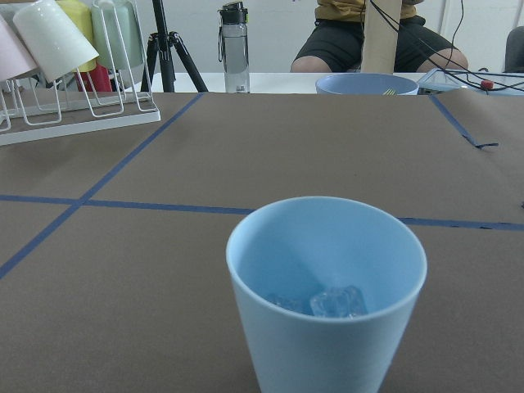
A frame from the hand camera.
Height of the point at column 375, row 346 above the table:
6.6 centimeters.
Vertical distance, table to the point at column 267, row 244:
6.9 centimeters.
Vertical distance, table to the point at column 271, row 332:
7.2 centimeters.
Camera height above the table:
17.8 centimeters.
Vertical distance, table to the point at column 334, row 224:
7.5 centimeters.
